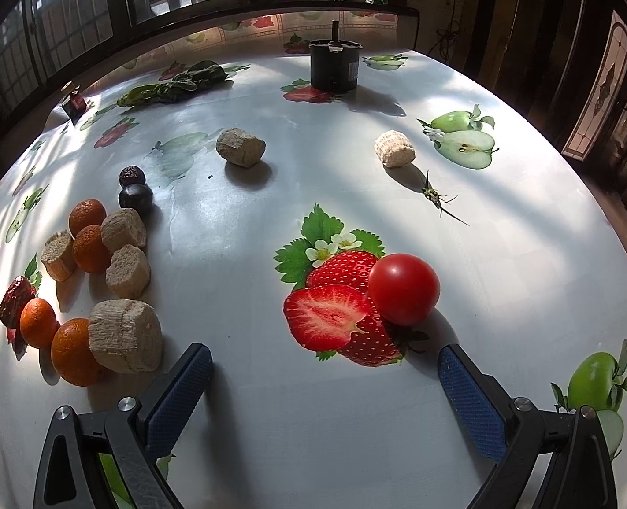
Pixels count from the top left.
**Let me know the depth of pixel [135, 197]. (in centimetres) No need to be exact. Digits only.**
15

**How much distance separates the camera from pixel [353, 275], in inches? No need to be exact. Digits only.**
5

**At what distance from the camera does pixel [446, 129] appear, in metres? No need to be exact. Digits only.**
0.22

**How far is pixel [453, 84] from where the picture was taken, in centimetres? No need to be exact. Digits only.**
25

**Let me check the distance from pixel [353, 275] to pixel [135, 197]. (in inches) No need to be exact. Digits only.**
6

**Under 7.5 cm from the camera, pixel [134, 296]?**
no

